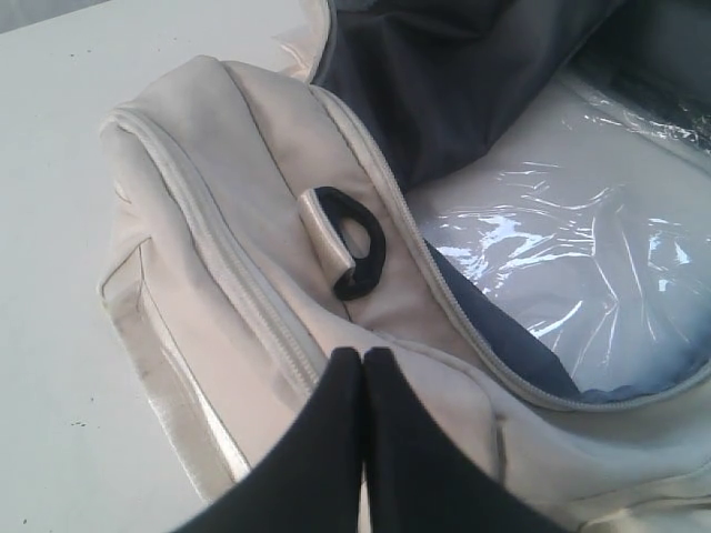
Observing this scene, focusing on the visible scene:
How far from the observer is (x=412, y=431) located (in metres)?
0.08

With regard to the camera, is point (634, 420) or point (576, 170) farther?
point (576, 170)

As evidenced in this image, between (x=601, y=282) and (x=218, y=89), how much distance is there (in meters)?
0.24

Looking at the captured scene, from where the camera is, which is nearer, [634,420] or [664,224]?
[634,420]

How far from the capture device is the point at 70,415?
1.135 feet

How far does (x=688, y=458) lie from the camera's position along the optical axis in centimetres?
17.7

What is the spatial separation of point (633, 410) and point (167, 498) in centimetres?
25.3

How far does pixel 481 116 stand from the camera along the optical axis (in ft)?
1.18

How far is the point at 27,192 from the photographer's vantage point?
45.4 centimetres

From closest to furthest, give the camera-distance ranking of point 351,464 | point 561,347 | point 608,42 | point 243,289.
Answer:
1. point 351,464
2. point 243,289
3. point 561,347
4. point 608,42

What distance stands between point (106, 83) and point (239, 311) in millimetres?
438

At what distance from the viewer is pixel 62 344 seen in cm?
37.3

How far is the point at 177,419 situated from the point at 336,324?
166 mm

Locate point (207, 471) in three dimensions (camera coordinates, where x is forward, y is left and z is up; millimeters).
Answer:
(291, 77, -121)

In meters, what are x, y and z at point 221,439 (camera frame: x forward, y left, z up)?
(0.296, 0.071, -0.106)

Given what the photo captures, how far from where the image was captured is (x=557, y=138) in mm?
389

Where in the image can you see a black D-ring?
(358, 251)

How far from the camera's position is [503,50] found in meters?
0.37
